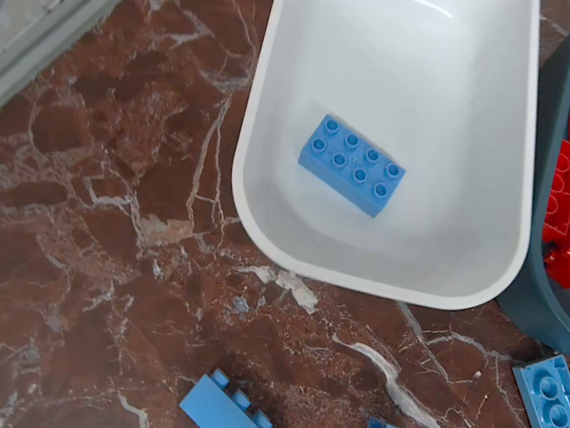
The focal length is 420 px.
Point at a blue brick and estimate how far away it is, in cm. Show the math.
Pixel: (341, 158)
Edge pixels: (311, 136), (391, 195)
Apparent span = √((391 − 311)² + (195 − 136)²) = 99 px
Actual span ≈ 6.2 cm
Depth = focal length × actual span ÷ apparent span = 420 × 6.2 ÷ 99 = 26.3 cm
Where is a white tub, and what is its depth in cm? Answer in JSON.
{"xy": [403, 25], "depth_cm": 32.7}
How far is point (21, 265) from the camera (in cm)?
25.3
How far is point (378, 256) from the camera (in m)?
0.28
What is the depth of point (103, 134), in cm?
28.0
